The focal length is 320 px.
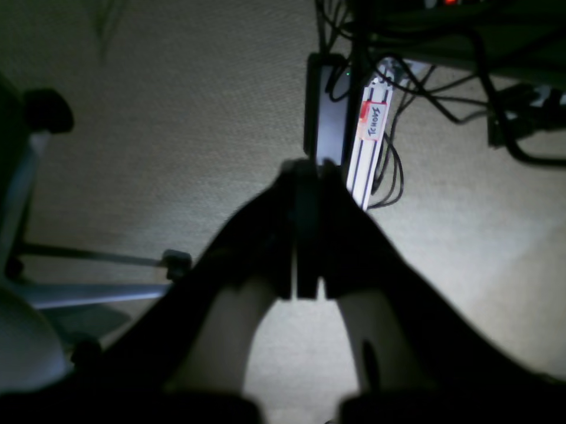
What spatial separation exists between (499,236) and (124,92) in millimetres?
992

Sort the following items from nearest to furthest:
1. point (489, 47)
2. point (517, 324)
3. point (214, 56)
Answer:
point (489, 47)
point (214, 56)
point (517, 324)

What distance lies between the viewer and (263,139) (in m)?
0.702

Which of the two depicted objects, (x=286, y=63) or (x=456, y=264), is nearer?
(x=286, y=63)

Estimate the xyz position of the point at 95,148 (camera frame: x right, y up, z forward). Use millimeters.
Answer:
(-389, 132, 704)

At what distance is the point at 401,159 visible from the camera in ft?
2.460

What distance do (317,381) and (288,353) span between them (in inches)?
6.96

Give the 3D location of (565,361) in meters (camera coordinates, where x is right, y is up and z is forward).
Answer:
(1.091, -0.582, 1.132)

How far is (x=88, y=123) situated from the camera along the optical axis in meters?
0.682

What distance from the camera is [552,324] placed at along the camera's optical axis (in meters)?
1.036

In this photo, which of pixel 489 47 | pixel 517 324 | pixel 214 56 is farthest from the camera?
pixel 517 324

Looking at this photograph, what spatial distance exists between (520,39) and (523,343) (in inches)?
48.68

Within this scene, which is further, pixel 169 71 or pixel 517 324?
pixel 517 324

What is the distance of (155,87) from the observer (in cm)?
65.3

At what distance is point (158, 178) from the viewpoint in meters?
0.734

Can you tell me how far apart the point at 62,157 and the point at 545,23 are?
819 millimetres

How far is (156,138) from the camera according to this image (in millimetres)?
695

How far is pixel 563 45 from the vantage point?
0.692ft

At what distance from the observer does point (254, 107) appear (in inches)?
26.47

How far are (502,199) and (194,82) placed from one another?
801 millimetres

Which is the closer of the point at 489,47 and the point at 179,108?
the point at 489,47

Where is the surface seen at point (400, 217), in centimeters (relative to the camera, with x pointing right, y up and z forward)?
(30.6, -1.3, 81.3)

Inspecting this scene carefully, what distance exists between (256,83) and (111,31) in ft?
0.897
